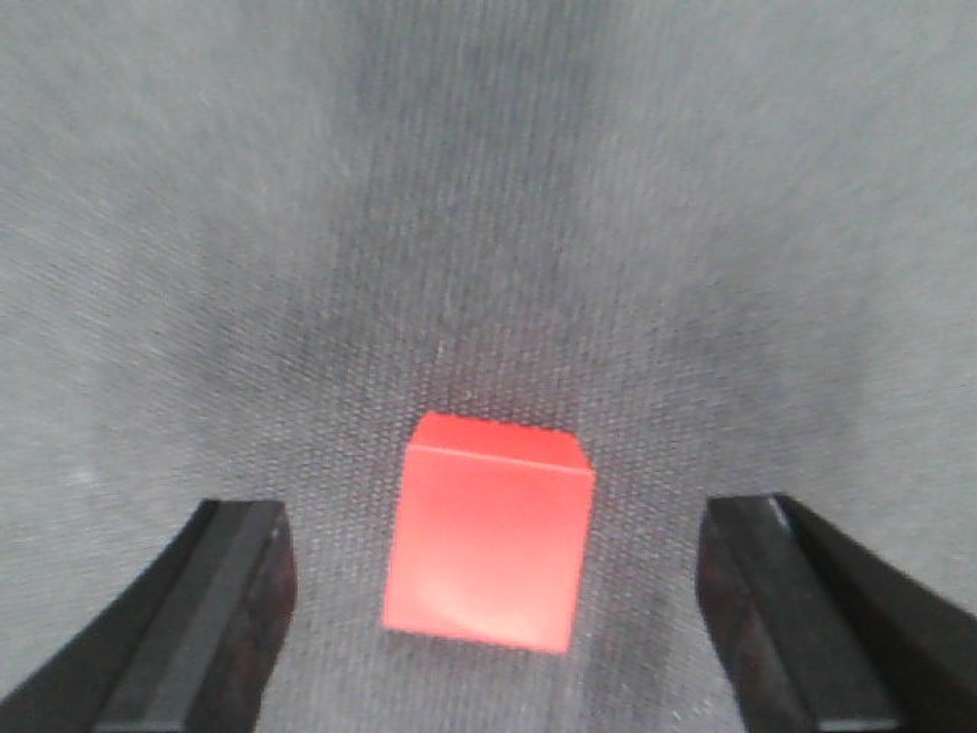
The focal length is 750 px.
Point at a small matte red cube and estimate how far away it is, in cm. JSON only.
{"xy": [493, 512], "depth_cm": 13.3}
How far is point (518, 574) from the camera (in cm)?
13.3
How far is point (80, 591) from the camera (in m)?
0.17
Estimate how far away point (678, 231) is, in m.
0.17
